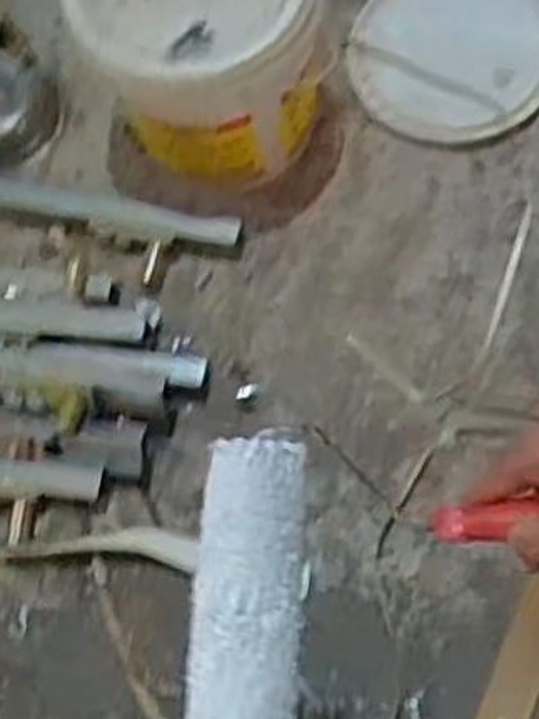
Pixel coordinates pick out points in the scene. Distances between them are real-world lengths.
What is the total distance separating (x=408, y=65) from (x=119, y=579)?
0.75 meters

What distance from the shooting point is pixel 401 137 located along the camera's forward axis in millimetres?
1414

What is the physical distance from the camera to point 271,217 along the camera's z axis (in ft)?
4.69

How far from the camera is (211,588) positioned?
67.6 centimetres

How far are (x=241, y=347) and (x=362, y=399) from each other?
0.16 metres

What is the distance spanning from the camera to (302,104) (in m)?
1.37

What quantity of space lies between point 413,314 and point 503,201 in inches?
7.47

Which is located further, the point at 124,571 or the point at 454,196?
the point at 454,196

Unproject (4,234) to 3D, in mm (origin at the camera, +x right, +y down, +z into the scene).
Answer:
(-350, -166, 1445)

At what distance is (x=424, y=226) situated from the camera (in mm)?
1376

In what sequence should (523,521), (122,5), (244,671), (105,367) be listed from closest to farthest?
1. (523,521)
2. (244,671)
3. (122,5)
4. (105,367)

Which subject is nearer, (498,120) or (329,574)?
(329,574)

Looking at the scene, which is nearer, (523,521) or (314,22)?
(523,521)

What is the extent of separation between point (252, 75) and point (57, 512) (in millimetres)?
555

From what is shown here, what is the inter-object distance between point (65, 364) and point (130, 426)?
11.7 cm

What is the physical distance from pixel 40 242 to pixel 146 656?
0.56m

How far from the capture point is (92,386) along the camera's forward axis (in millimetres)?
1289

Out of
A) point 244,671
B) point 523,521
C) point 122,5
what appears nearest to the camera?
point 523,521

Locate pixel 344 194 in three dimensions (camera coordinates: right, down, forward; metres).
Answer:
(0.102, -0.223, 1.441)

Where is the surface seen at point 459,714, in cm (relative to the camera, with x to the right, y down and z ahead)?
(21.2, 39.5, 118.5)

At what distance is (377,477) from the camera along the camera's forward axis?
130.6 centimetres

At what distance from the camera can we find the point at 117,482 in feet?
4.13

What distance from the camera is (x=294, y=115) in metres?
1.36
